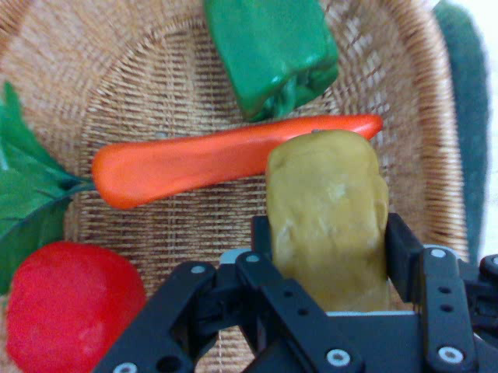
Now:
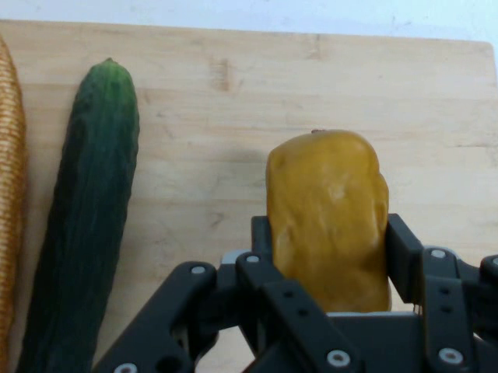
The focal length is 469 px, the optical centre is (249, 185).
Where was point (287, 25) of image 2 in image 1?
out of view
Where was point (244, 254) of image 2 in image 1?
on the gripper
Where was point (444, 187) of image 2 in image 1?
out of view
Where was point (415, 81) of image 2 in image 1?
out of view
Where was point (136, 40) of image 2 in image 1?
out of view
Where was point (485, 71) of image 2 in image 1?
out of view
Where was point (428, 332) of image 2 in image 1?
on the gripper
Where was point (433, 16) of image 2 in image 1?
out of view
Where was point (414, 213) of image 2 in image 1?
out of view
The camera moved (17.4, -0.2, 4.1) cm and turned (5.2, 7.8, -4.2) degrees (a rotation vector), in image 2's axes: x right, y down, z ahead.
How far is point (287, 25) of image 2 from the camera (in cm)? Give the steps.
In image 1: out of view, so can't triangulate
Estimated depth ≈ 33.5 cm
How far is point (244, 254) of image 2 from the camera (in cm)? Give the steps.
In image 1: it moves with the camera, so can't triangulate
Estimated depth ≈ 15.1 cm
